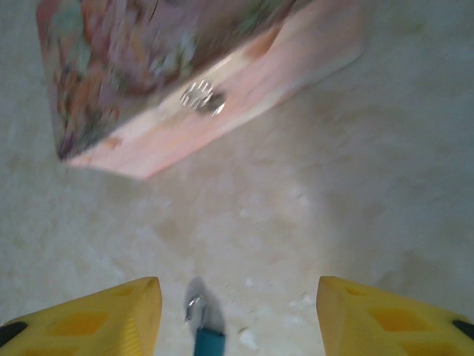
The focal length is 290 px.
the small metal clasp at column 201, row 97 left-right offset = left: 24 millimeters
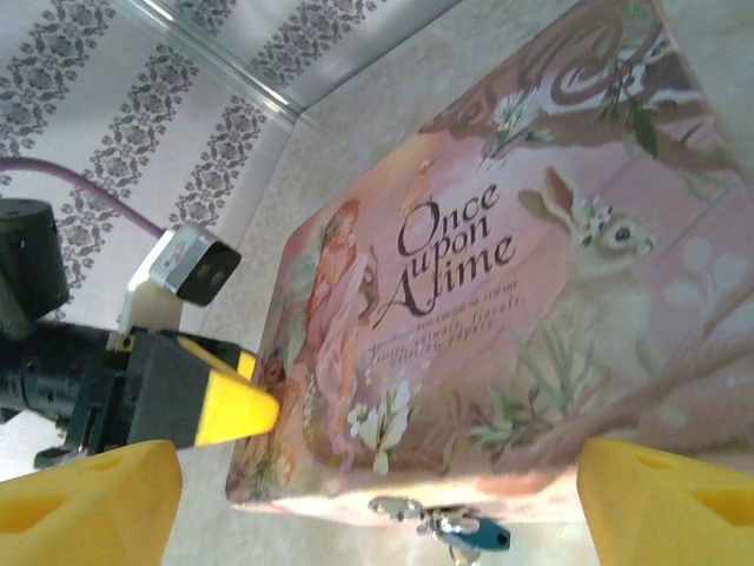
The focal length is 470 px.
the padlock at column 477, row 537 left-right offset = right: 41 millimeters
